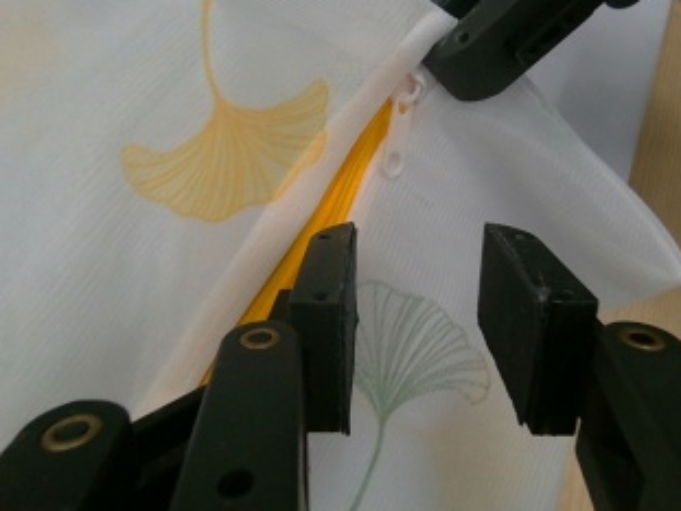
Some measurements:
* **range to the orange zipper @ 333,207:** 15.0cm
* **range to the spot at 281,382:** 6.4cm
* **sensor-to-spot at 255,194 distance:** 15.1cm
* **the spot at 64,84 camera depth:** 15.4cm
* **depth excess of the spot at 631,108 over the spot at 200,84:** 6.5cm
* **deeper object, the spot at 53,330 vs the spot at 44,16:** the spot at 44,16
